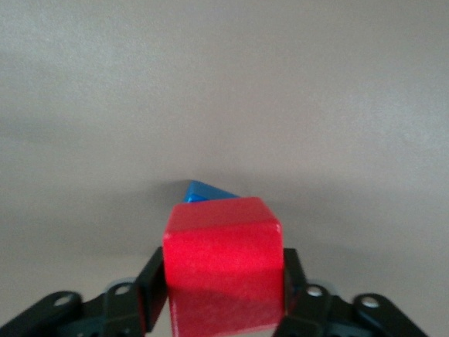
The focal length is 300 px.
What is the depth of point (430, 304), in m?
0.256
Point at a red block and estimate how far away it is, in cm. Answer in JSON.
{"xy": [224, 246], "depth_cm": 12.5}
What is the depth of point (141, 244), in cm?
21.5
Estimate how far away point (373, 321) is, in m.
0.096
